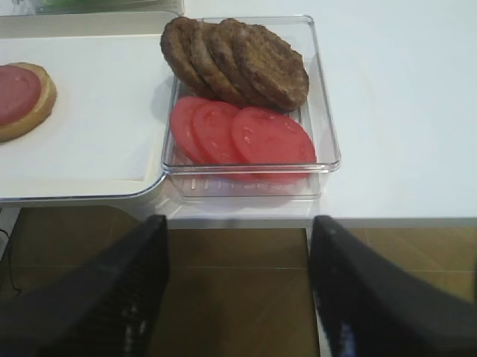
Where is the outermost tomato slice located at (x=186, y=105) relative to my fingertips, in my own frame? A rough figure will do.
2 inches left, 0 inches up and 7 inches forward in the gripper frame.
